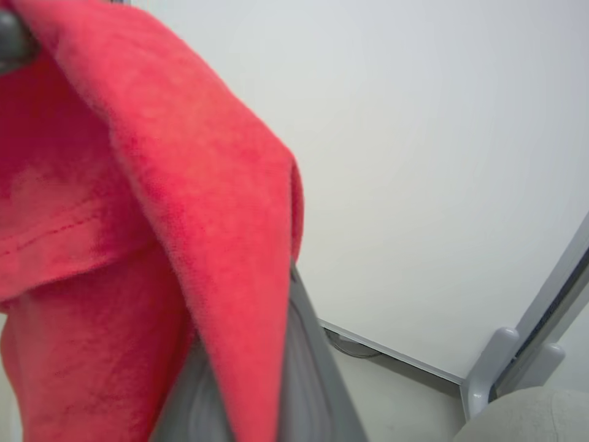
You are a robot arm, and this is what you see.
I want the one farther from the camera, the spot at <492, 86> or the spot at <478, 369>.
the spot at <478, 369>

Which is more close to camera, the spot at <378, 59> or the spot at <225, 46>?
the spot at <378, 59>

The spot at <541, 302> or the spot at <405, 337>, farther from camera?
the spot at <405, 337>

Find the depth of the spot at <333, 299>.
28.6 inches

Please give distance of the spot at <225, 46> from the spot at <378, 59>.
12.2 inches

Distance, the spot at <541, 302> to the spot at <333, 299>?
15.4 inches

